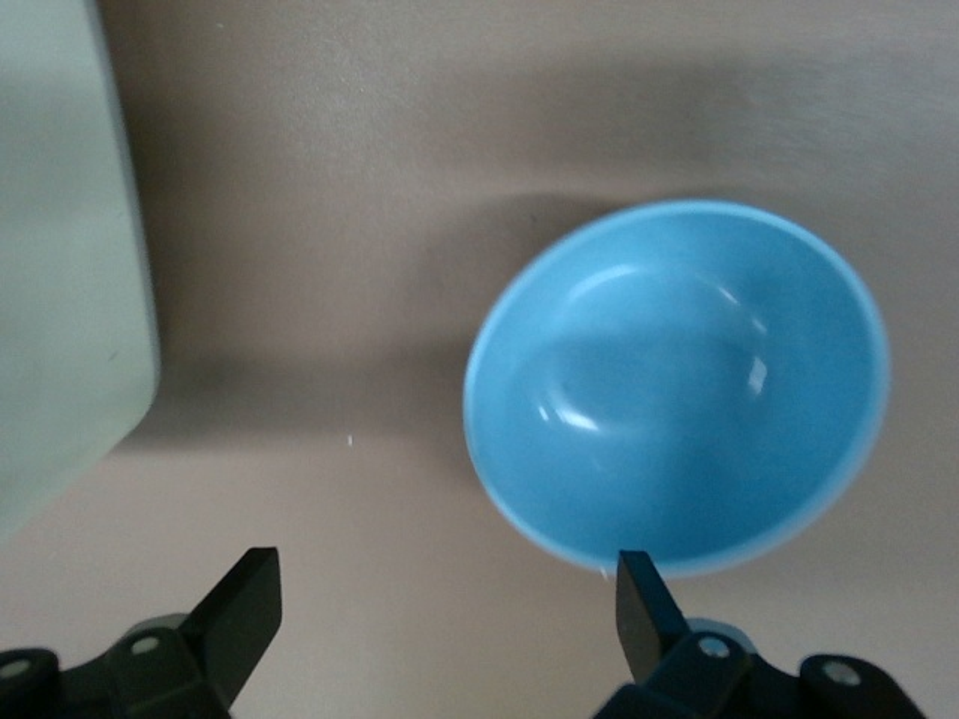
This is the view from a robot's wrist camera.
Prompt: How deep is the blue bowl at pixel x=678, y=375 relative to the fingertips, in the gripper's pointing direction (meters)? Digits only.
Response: 0.074

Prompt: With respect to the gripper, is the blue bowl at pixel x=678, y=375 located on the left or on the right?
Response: right

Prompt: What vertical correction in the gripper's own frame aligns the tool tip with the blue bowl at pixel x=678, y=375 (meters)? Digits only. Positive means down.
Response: -0.052

